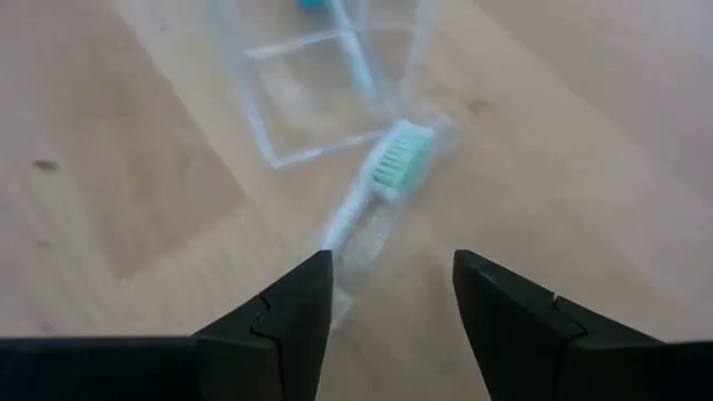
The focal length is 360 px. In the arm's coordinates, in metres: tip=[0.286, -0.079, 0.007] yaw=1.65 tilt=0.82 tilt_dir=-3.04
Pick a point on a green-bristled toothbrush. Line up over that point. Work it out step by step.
Green-bristled toothbrush: pixel (373, 189)
Spot straight below the gripper: (389, 275)
Error right in the picture ≈ -0.005 m
Error up in the picture ≈ 0.033 m
Picture right, in the arm's axes = (cos(yaw), sin(yaw)) = (cos(1.65), sin(1.65)) = (-0.079, 0.997)
Picture up, in the arm's axes = (-sin(yaw), cos(yaw)) = (-0.997, -0.079)
Move = error right × picture right + error up × picture up = -0.005 × (-0.079, 0.997) + 0.033 × (-0.997, -0.079) = (-0.033, -0.008) m
Target = tip + move = (0.286, -0.079) + (-0.033, -0.008) = (0.253, -0.087) m
Distance to move = √((-0.033)² + (-0.008)²) = 0.034 m
Lined up already (within 0.02 m)? 0.034 ≥ 0.02, so no
